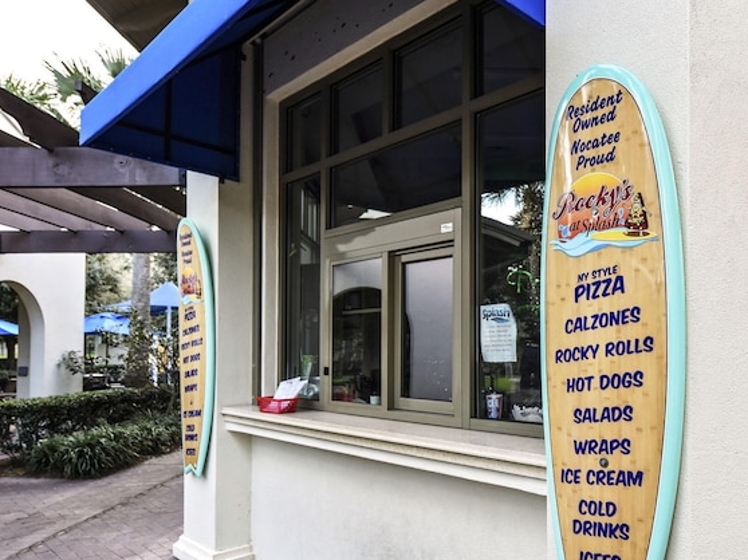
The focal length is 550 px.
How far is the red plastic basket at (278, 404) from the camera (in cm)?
416.4
